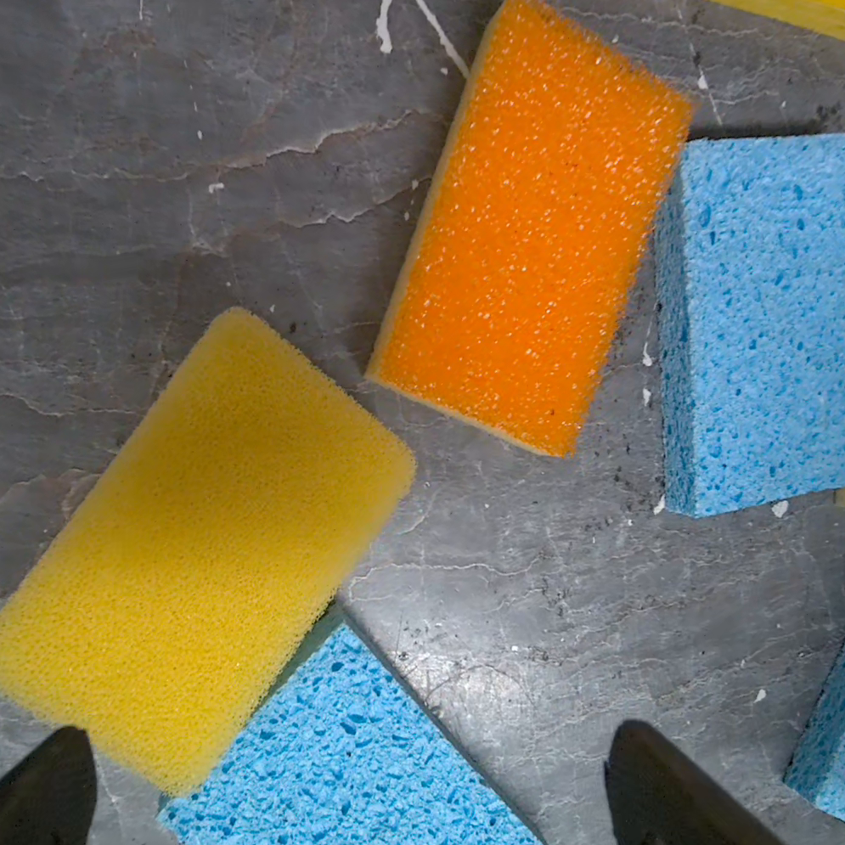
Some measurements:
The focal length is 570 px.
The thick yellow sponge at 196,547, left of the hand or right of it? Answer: Left
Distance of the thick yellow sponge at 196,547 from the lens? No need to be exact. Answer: 6 in
